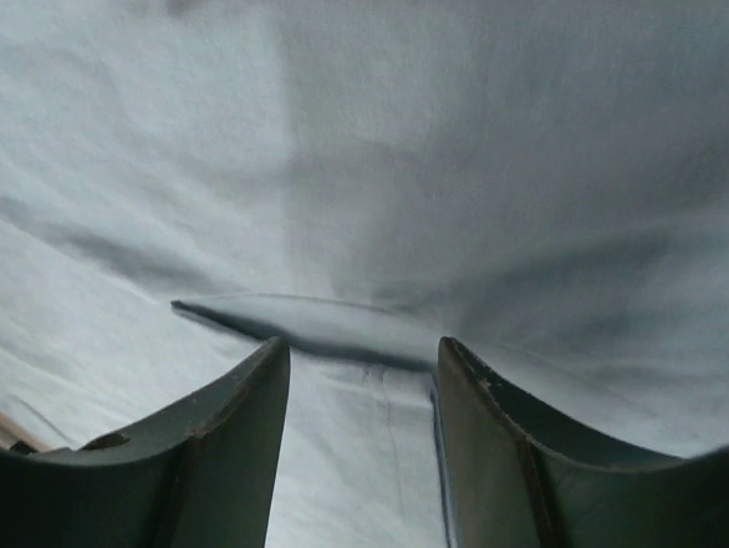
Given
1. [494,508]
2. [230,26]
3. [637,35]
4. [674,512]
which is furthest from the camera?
[230,26]

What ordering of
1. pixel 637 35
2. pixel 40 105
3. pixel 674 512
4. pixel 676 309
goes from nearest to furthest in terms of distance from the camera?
pixel 674 512 → pixel 637 35 → pixel 676 309 → pixel 40 105

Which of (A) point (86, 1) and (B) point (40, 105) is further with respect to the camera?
(B) point (40, 105)

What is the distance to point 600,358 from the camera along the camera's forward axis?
0.135 m

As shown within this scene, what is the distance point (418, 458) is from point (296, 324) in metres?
0.073

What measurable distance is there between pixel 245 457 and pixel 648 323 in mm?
104

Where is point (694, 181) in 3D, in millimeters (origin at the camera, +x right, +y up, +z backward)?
(73, 20, -105)

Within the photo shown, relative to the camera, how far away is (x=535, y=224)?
127 millimetres

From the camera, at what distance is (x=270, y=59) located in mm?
141

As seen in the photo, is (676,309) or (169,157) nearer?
(676,309)

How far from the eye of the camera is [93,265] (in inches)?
9.59

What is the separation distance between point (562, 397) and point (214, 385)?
0.341ft

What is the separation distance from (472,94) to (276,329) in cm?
12.1

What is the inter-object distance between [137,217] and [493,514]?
0.612 ft

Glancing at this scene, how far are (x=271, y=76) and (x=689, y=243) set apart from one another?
120 millimetres

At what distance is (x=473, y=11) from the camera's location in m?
0.111

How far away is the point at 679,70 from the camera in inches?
3.82

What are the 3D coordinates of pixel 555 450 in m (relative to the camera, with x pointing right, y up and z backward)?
(0.026, -0.024, -0.065)

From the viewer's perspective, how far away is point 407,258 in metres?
0.151

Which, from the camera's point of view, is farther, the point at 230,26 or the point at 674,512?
the point at 230,26

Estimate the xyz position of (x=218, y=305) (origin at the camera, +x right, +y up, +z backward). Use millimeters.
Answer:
(-63, -14, -210)

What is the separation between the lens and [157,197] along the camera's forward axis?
19.6 cm

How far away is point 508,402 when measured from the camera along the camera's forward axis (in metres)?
0.091
